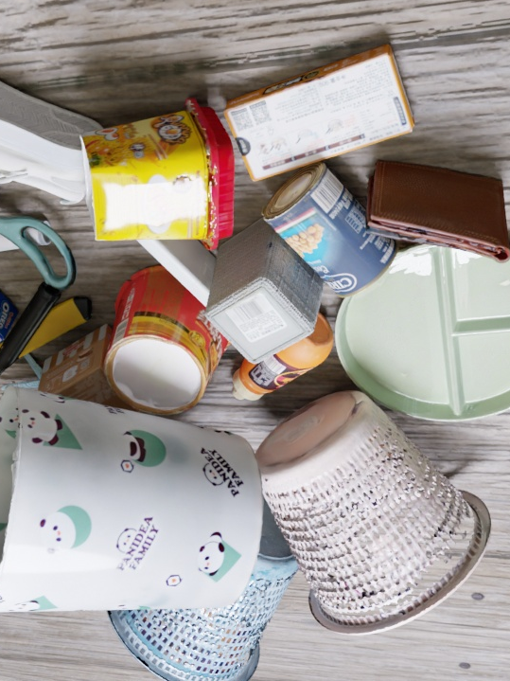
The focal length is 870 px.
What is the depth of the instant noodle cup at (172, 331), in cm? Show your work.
Edges: (161, 266), (162, 415)
Actual size ≈ 15.9 cm
Apparent size = √((162 − 161)² + (415 − 266)²) = 149 px
Distance = focal length × actual size ÷ apparent size = 870 × 15.9 ÷ 149 = 92.8 cm
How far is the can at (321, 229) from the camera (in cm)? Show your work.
Edges: (286, 181), (376, 279)
Actual size ≈ 12.5 cm
Apparent size = √((376 − 286)² + (279 − 181)²) = 133 px
Distance = focal length × actual size ÷ apparent size = 870 × 12.5 ÷ 133 = 81.8 cm
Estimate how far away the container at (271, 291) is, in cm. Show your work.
Edges: (219, 246), (309, 334)
Actual size ≈ 12.3 cm
Apparent size = √((309 − 219)² + (334 − 246)²) = 126 px
Distance = focal length × actual size ÷ apparent size = 870 × 12.3 ÷ 126 = 84.9 cm
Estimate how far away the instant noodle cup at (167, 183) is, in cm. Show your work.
Edges: (87, 173), (234, 173)
Actual size ≈ 13.3 cm
Apparent size = 234 − 87 = 147 px
Distance = focal length × actual size ÷ apparent size = 870 × 13.3 ÷ 147 = 78.7 cm
